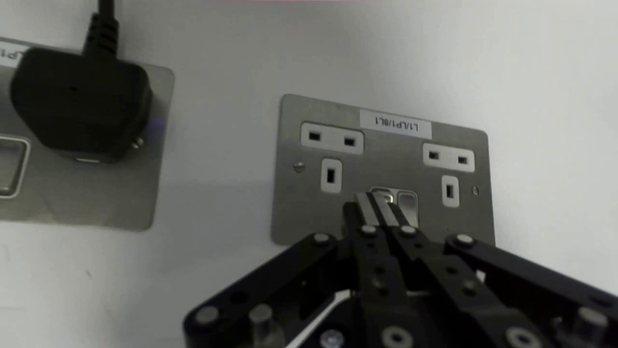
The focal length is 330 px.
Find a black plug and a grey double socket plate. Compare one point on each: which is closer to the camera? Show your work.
Black plug: at (82, 103), depth: about 14.2 cm
Grey double socket plate: at (386, 166), depth: about 20.2 cm
Compare the depths: 14.2 < 20.2
Closer: black plug
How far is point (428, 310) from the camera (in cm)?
9.2
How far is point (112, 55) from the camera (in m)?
0.160
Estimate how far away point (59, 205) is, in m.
0.152
